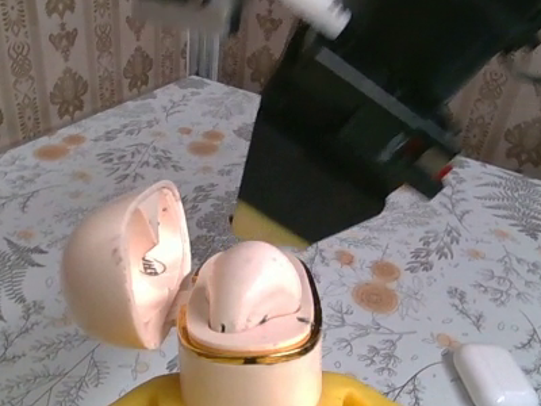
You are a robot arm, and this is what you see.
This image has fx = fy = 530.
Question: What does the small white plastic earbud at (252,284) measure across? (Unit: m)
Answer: 0.014 m.

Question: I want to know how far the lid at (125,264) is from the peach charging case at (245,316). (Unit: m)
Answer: 0.018 m.

